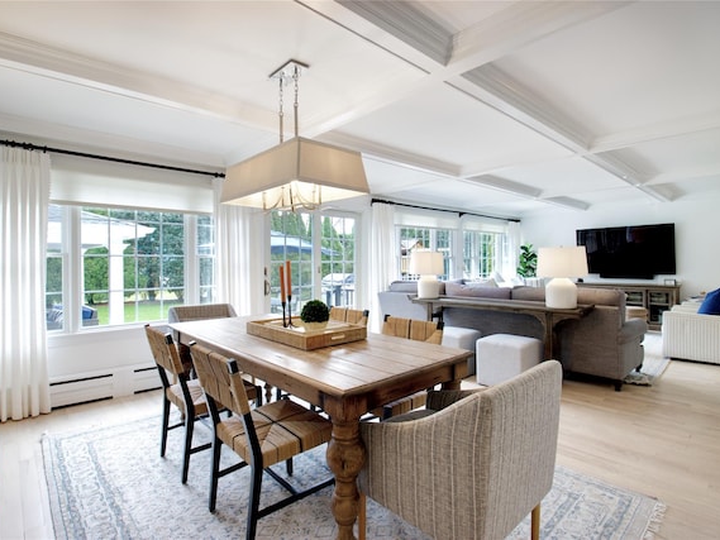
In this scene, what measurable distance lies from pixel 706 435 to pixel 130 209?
16.2 ft

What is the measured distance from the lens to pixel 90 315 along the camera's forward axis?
353 cm

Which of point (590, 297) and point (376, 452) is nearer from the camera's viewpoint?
point (376, 452)

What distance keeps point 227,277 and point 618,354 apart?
3.84m

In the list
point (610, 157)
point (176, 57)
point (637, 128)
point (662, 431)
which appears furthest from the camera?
point (610, 157)

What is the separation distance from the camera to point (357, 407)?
146 cm

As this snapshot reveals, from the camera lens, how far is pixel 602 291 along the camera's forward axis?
372cm

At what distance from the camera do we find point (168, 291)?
397 centimetres

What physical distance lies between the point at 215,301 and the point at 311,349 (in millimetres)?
2530

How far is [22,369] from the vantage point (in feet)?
9.90

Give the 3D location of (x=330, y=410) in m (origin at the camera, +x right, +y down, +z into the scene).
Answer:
(-0.11, 0.53, 1.47)

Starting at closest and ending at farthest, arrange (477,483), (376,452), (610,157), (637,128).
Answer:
(477,483) < (376,452) < (637,128) < (610,157)

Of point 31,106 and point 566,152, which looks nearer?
point 31,106

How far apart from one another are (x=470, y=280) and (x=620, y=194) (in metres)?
2.89

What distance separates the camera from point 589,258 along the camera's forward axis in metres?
7.98

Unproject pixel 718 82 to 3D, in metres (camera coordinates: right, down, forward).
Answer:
(2.38, -1.24, 2.65)

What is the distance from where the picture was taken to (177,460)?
241 cm

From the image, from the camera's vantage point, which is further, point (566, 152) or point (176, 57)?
point (566, 152)

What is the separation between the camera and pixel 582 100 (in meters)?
2.94

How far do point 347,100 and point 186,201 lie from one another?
2144 millimetres

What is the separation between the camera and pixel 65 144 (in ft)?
10.7

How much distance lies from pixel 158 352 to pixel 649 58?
3.33 m

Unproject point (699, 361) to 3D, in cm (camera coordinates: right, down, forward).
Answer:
(385, 104, 453)
